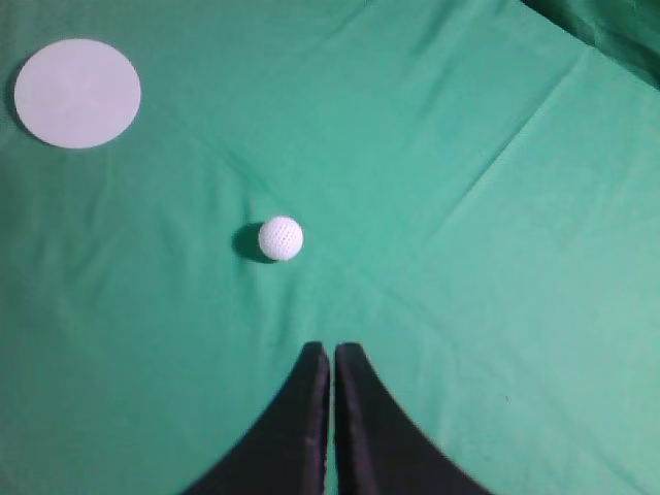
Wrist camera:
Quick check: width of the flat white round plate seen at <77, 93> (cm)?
~12.9 cm

